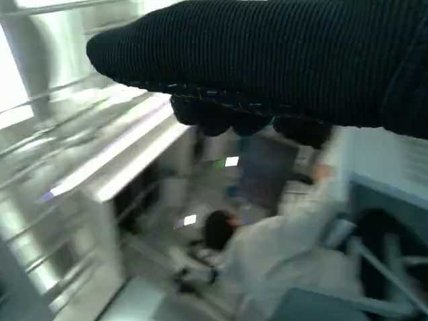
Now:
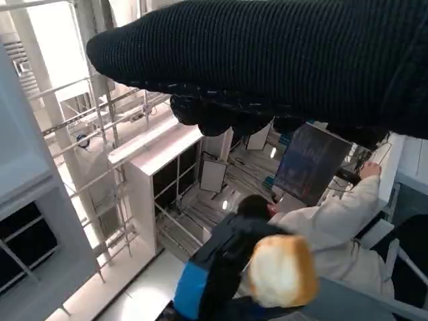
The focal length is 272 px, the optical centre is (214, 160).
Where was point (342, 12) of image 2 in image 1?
on the gripper
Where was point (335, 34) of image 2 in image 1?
on the gripper
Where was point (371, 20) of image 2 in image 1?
on the gripper
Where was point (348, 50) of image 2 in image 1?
on the gripper
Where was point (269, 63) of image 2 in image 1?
on the gripper
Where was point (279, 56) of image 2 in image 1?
on the gripper
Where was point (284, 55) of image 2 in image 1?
on the gripper
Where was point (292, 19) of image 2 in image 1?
on the gripper
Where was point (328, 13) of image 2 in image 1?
on the gripper
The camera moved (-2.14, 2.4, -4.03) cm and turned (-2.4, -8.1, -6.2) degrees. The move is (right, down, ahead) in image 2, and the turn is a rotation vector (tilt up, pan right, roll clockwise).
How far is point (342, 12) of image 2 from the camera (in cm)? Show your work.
Match in image 1: it moves with the camera, so can't triangulate
Depth by eye ~ 6.2 cm
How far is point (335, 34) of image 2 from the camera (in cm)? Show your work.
Match in image 1: it moves with the camera, so can't triangulate
Depth by eye ~ 6.3 cm
